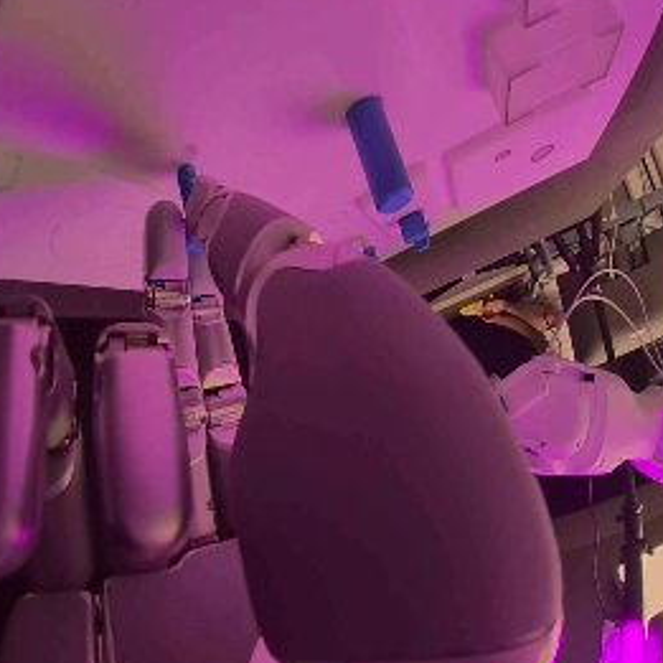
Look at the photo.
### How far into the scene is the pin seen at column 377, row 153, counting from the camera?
12.7 cm

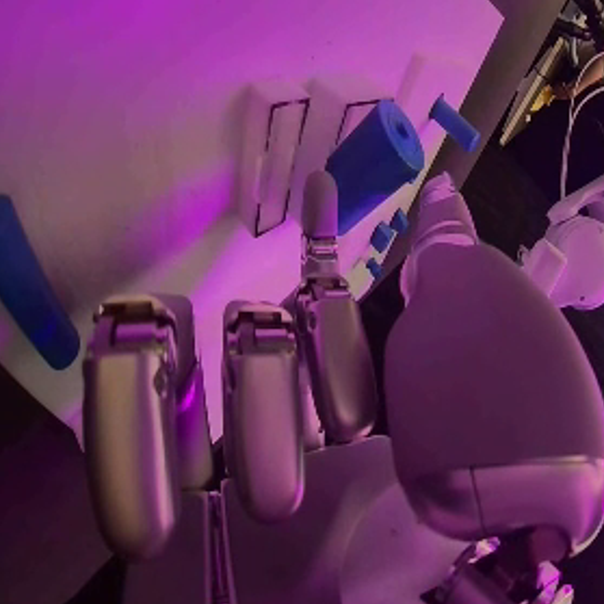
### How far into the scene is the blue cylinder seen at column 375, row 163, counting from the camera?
10.9 cm

